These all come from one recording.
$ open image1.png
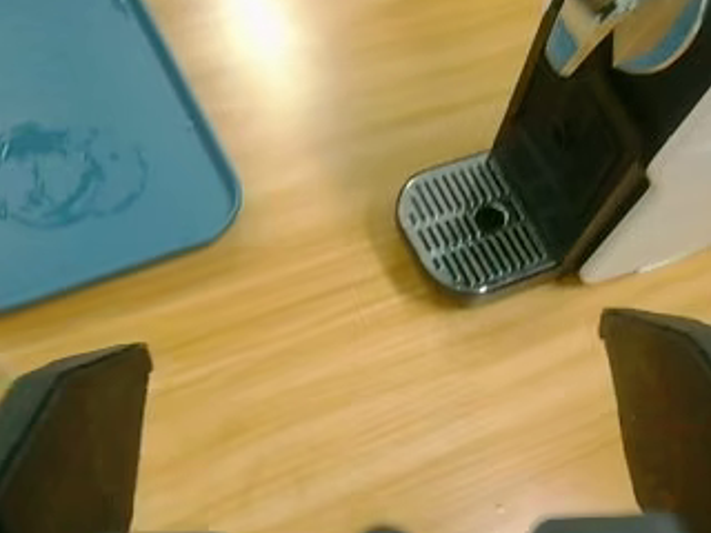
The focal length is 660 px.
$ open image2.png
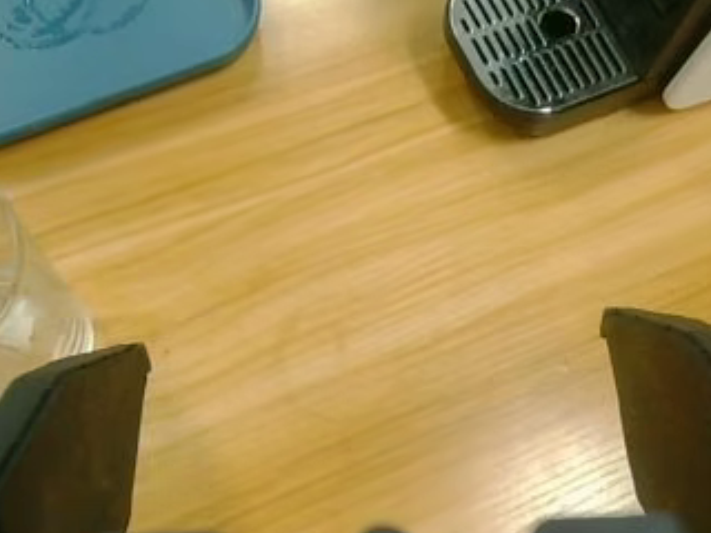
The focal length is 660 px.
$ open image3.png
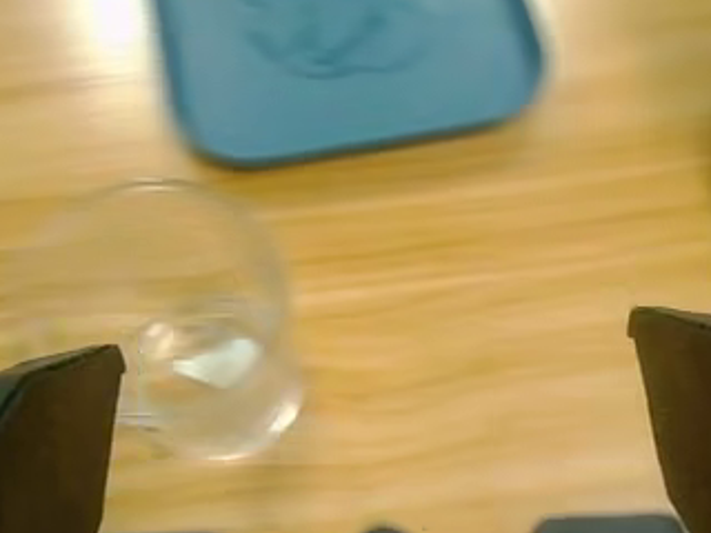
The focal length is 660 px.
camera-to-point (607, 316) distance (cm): 27
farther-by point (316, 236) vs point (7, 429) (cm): 21
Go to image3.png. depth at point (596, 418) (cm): 25
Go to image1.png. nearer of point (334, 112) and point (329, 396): point (329, 396)
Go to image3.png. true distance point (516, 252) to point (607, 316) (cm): 5
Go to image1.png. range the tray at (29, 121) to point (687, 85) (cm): 34
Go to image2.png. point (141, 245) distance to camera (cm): 30
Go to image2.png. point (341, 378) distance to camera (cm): 29
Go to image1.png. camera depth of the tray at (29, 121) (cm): 41
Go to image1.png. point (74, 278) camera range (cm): 35
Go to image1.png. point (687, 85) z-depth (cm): 27
